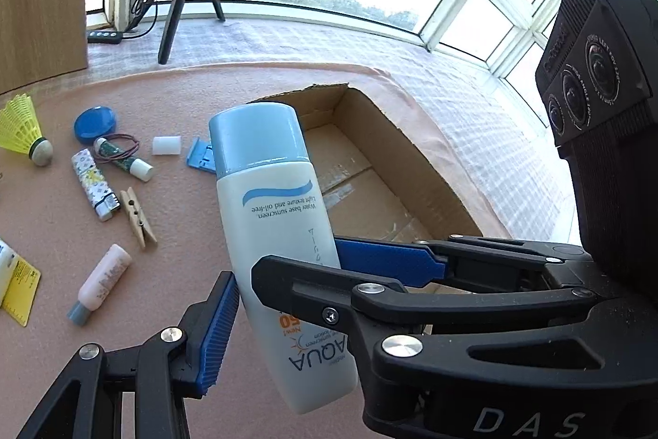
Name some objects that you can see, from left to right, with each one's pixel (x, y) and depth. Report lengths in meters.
pink tube: [92, 293], 0.167 m
blue round container: [94, 123], 0.245 m
wooden clothespin: [141, 229], 0.217 m
cardboard box: [375, 182], 0.340 m

